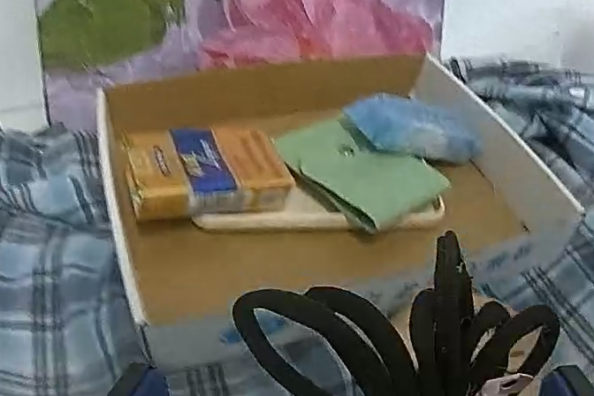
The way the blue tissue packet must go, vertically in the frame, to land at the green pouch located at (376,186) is down.
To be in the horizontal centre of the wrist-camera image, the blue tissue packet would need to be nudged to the left.
